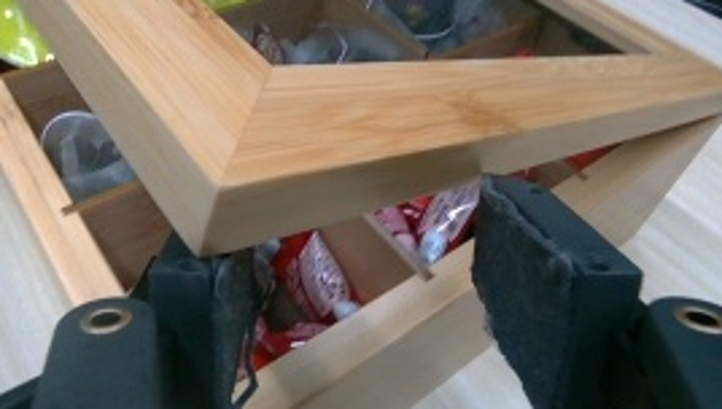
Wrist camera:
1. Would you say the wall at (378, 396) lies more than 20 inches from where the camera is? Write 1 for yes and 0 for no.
0
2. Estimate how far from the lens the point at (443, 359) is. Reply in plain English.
The distance between the lens and the point at (443, 359) is 7.6 inches.
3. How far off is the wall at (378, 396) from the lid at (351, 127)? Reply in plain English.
The distance separating the lid at (351, 127) and the wall at (378, 396) is roughly 4.2 inches.
